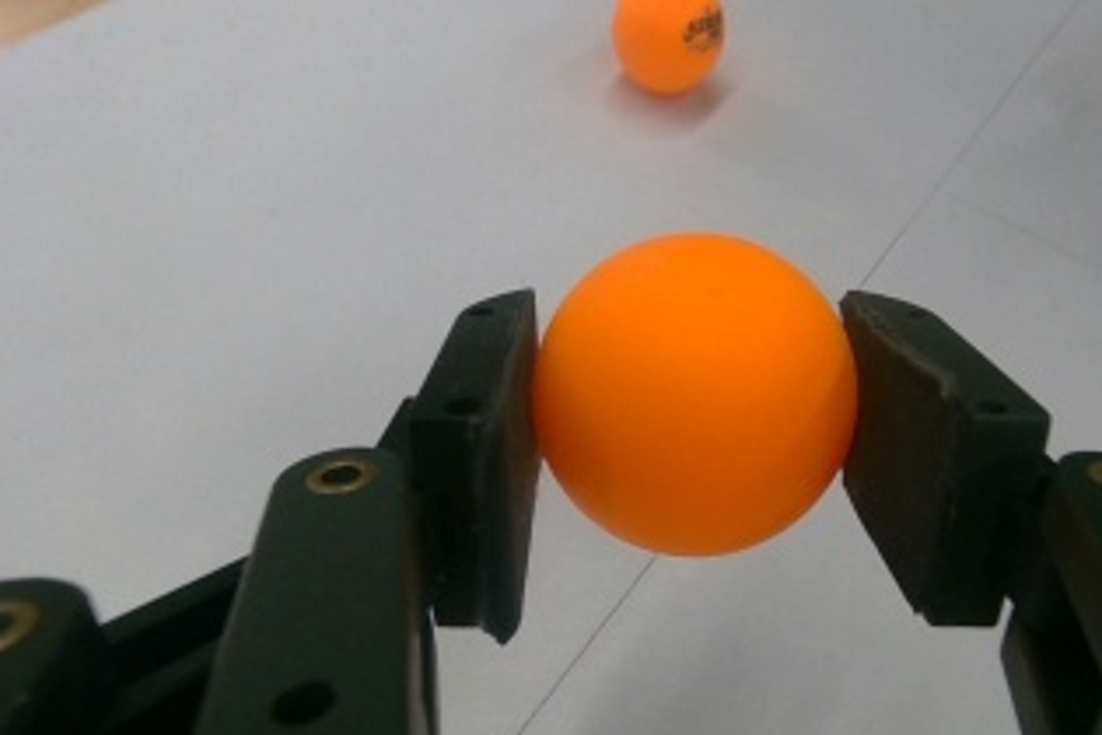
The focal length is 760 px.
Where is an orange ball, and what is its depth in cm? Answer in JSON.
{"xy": [673, 75], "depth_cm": 26.3}
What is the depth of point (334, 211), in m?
0.24
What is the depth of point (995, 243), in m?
0.25
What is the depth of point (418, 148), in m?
0.26
